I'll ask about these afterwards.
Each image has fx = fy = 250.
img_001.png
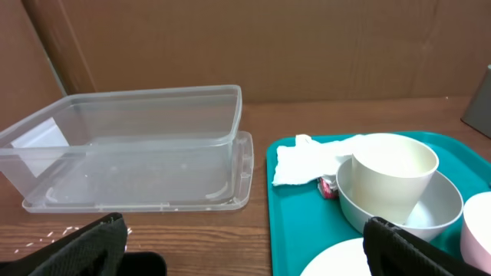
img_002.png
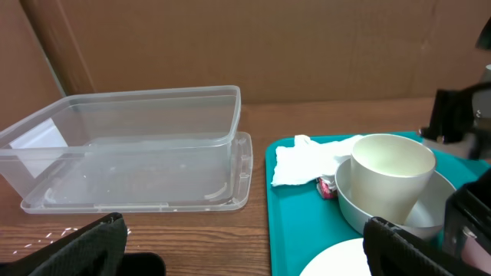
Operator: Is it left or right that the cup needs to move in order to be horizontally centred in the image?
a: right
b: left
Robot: b
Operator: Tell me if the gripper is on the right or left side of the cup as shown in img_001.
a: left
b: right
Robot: a
